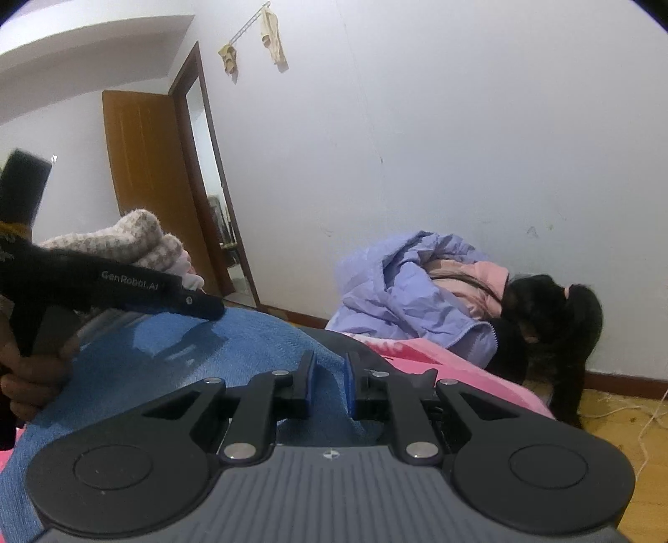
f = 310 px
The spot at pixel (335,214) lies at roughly 1.183 m from the camera.
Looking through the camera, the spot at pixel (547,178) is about 0.592 m away.
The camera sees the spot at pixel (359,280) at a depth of 0.494 m.
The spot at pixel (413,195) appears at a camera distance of 0.904 m.
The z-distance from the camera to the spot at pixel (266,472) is 0.051 m.
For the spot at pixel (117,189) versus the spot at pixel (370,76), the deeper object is the spot at pixel (117,189).
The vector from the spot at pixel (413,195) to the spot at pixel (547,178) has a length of 0.419 m.
